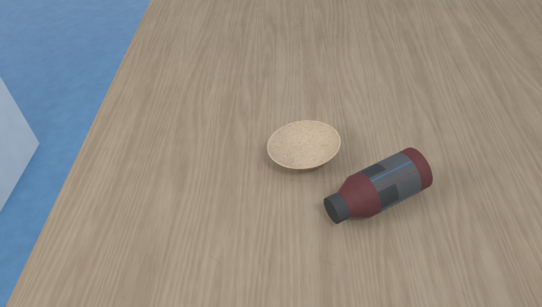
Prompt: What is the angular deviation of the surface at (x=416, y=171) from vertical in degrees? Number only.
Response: 44

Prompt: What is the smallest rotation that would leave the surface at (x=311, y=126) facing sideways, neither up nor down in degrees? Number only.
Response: 42

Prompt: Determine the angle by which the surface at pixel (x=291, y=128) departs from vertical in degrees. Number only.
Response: 39

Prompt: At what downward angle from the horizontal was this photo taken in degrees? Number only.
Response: 41

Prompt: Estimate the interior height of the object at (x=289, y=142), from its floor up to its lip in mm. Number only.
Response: 20

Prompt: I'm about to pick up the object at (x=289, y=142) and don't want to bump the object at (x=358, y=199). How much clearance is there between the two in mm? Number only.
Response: 43

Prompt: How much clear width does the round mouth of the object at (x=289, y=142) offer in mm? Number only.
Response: 87

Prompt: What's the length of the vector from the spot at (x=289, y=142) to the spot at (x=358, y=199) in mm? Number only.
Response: 157

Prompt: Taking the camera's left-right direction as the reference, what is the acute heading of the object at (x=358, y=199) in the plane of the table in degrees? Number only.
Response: 27

